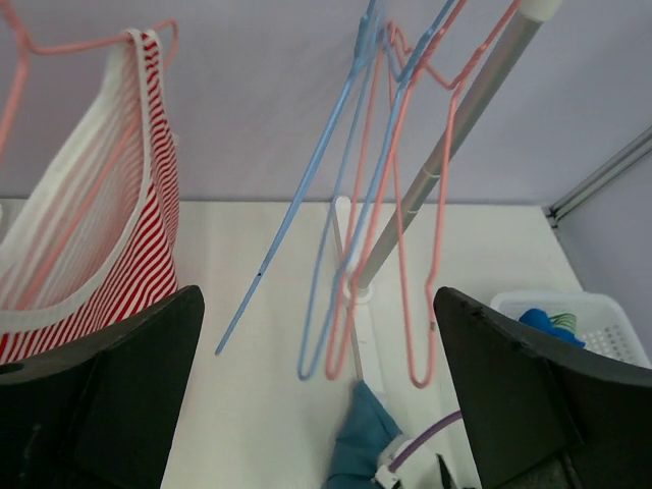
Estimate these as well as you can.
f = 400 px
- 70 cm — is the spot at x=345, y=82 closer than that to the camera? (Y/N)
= Y
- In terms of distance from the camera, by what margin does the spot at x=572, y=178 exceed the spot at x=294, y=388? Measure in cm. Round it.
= 27
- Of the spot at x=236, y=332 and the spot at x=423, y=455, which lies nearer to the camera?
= spot at x=423, y=455
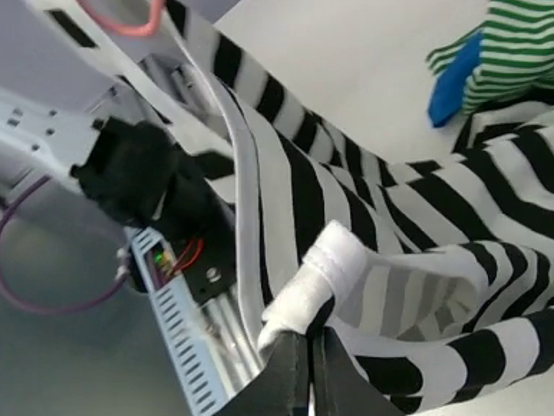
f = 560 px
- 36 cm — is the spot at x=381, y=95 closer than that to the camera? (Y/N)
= N
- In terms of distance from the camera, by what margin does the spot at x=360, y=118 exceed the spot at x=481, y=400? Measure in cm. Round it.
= 18
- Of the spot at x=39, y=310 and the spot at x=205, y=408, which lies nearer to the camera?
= spot at x=205, y=408
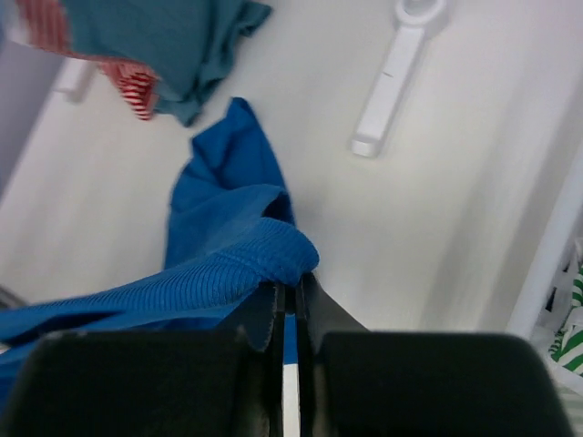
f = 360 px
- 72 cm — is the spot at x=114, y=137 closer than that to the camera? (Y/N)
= Y
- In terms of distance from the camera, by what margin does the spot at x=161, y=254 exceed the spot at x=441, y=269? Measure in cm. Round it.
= 12
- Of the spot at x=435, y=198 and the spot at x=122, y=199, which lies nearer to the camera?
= spot at x=435, y=198
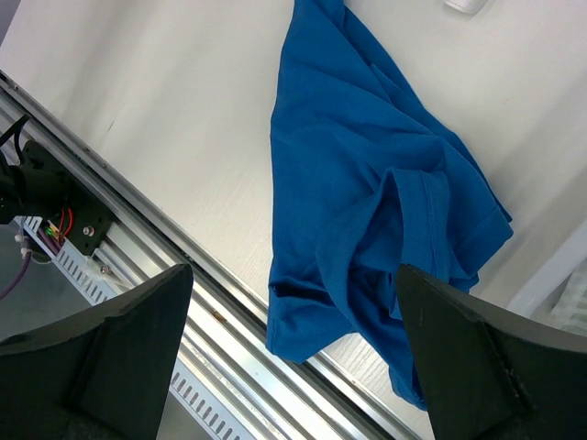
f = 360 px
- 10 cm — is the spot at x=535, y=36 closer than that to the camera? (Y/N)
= N
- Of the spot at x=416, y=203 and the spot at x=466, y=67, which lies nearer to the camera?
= spot at x=416, y=203
